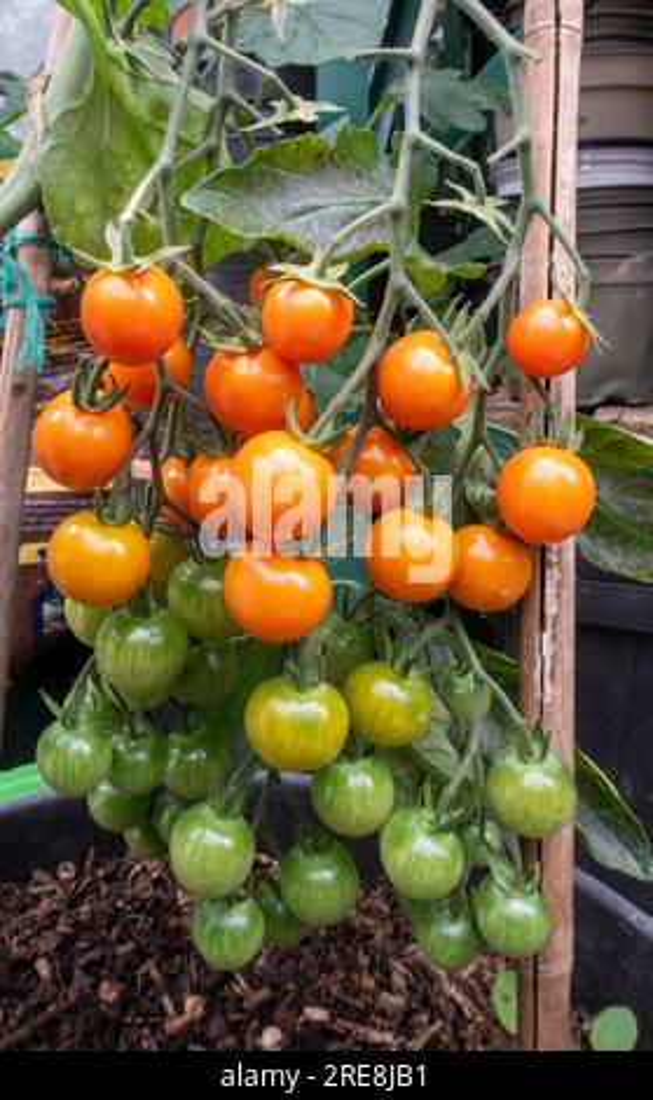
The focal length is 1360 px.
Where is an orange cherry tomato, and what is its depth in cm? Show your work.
Position in the image: (284, 487)
Edge pixels: (265, 431), (298, 534)
Size in pixels = √((298 − 265)² + (534 − 431)²) = 108 px
Physical size ≈ 2.9 cm
Distance = focal length × physical size ÷ size in pixels = 1360 × 2.9 ÷ 108 = 36.5 cm
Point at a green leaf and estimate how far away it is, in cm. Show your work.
Position in the image: (113, 143)
Edge pixels: (78, 249), (148, 43)
Size in pixels = √((148 − 78)² + (249 − 43)²) = 218 px
Physical size ≈ 7.2 cm
Distance = focal length × physical size ÷ size in pixels = 1360 × 7.2 ÷ 218 = 44.9 cm
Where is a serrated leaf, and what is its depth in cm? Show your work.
Position in the image: (298, 195)
Edge pixels: (188, 209), (389, 181)
Size in pixels = √((389 − 188)² + (209 − 181)²) = 203 px
Physical size ≈ 6.1 cm
Distance = focal length × physical size ÷ size in pixels = 1360 × 6.1 ÷ 203 = 40.9 cm
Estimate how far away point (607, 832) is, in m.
0.473
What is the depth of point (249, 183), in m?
0.401
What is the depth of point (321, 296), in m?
0.367
